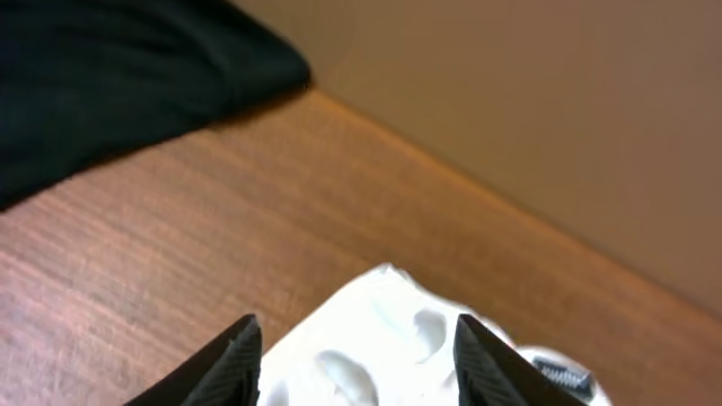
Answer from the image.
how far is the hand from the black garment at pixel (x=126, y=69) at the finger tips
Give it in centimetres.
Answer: 19.5 centimetres
